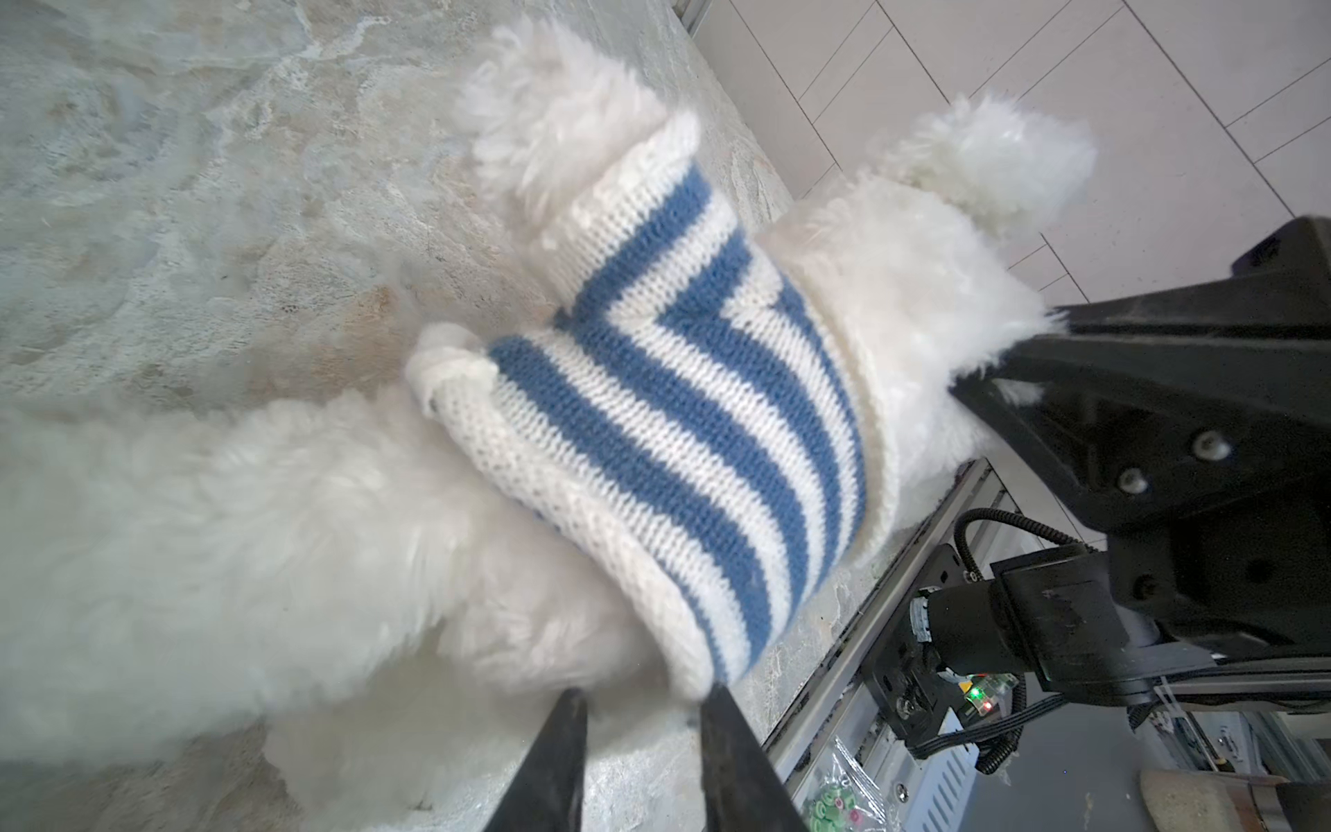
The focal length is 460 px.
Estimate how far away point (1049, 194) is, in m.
0.128
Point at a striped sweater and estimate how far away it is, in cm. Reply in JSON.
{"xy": [663, 420], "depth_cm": 8.3}
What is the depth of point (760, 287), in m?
0.095
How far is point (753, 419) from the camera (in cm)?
8.7
